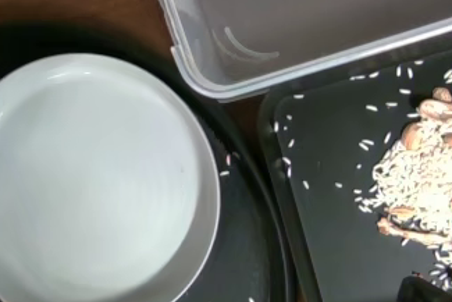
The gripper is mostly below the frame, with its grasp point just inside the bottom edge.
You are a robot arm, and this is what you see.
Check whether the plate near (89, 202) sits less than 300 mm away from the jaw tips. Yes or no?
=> Yes
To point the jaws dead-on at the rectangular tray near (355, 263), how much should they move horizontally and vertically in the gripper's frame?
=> Right by 114 mm; down by 126 mm
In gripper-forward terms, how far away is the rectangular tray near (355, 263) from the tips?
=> 158 mm
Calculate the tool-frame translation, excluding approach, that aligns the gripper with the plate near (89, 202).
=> Left by 63 mm; down by 108 mm
